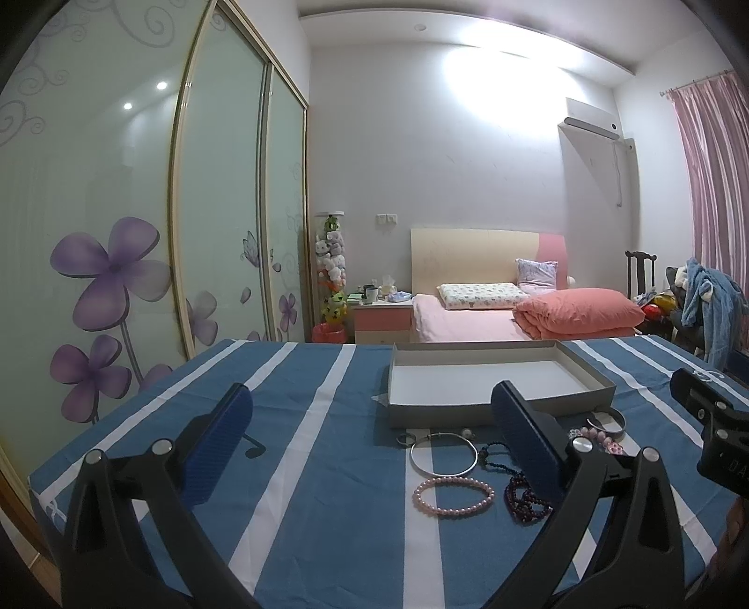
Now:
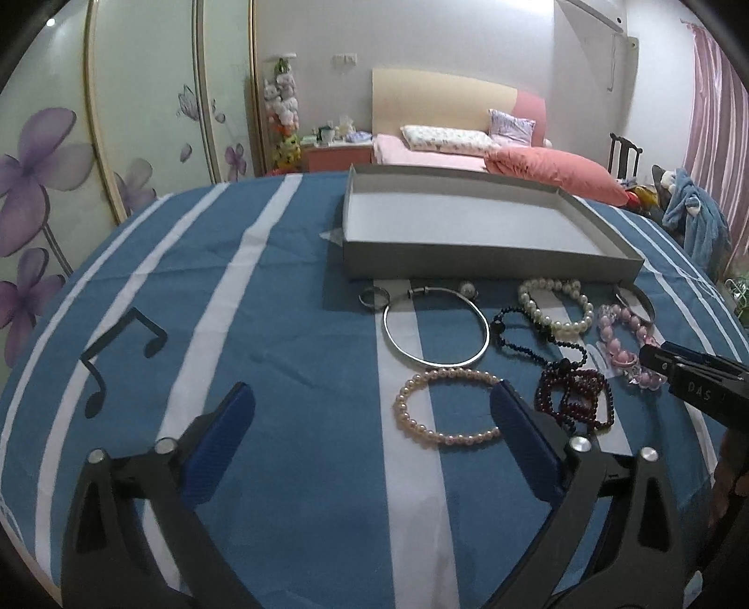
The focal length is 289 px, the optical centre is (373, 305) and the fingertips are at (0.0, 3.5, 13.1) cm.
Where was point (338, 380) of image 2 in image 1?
[382, 482]
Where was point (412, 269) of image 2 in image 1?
[432, 421]
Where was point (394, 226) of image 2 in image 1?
[423, 393]
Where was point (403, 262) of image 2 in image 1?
[427, 417]
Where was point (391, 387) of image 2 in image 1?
[412, 486]
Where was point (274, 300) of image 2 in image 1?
[341, 437]
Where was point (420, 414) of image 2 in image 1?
[428, 499]
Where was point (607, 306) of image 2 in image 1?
[576, 429]
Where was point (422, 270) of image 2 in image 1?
[439, 421]
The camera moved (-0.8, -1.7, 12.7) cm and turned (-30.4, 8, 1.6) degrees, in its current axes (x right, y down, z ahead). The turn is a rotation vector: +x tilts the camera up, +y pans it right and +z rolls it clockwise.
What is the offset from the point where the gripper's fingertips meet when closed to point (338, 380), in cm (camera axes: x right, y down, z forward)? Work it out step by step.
Match in image 1: (382, 482)
Lens distortion: too large to triangulate
Depth by eye ≈ 15.6 cm
Right of the camera ≈ -2.0 cm
Down from the camera ≈ 4.2 cm
From the fingertips = (right, down, depth) − fingertips = (-2.0, 4.2, 15.6) − (0.0, 3.5, 13.1) = (-2.0, 0.7, 2.5) cm
If I closed now, would that point be between the fingertips? no
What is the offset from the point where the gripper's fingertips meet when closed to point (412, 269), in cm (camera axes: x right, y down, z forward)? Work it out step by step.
Match in image 1: (432, 421)
Lens distortion: too large to triangulate
Depth by eye ≈ 21.2 cm
Right of the camera = (x − centre x) × depth / focal length = (412 − 373) × 21.2 / 289 = 2.9 cm
Down from the camera = (y − centre y) × depth / focal length = (269 − 305) × 21.2 / 289 = -2.6 cm
From the fingertips = (right, down, depth) − fingertips = (2.9, -2.6, 21.2) − (0.0, 3.5, 13.1) = (2.9, -6.1, 8.1) cm
If I closed now, would that point be between the fingertips? no
